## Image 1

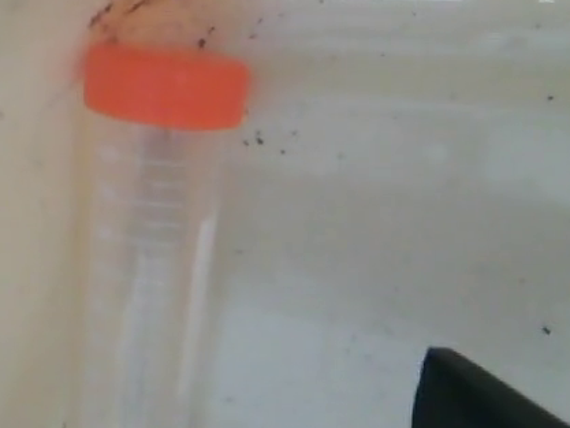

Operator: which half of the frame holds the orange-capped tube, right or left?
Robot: left
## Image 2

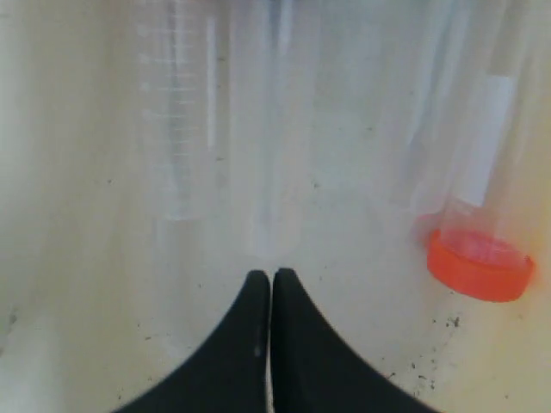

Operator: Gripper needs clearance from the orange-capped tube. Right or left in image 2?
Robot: left
